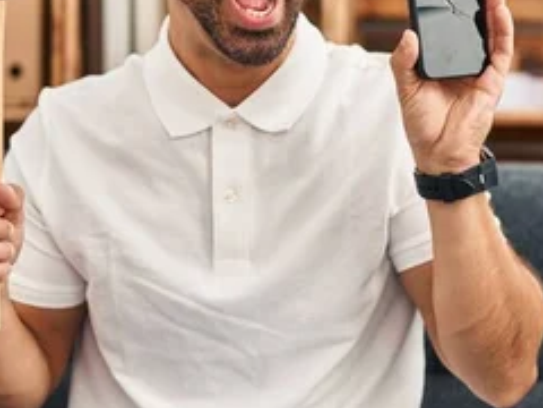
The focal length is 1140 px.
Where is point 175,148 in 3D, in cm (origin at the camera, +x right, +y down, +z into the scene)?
(-10, -6, 123)

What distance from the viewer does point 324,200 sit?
47.5 inches

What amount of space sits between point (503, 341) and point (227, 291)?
29cm

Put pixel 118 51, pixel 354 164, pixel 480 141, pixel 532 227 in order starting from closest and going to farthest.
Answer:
pixel 480 141 → pixel 354 164 → pixel 532 227 → pixel 118 51

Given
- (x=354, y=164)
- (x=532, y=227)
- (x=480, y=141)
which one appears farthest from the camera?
(x=532, y=227)

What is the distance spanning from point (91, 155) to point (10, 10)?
128 cm

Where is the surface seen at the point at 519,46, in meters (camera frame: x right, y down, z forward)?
(0.60, -0.38, 2.72)

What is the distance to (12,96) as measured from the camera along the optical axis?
8.09 ft

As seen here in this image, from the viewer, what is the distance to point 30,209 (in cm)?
126

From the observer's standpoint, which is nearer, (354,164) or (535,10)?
(354,164)

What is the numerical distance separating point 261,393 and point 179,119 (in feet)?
1.00

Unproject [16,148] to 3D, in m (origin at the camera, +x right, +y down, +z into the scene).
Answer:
(-0.29, -0.06, 1.29)

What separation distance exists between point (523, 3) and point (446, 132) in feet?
5.84

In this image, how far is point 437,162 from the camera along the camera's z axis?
1.03 m

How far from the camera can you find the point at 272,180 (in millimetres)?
1221

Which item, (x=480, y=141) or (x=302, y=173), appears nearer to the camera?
(x=480, y=141)

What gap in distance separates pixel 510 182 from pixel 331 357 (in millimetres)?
532

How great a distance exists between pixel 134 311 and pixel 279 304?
0.15 metres

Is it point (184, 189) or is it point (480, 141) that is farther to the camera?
point (184, 189)

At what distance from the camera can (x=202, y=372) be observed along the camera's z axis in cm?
119

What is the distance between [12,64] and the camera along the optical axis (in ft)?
8.01

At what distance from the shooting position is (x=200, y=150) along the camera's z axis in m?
1.23

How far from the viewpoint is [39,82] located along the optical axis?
246cm
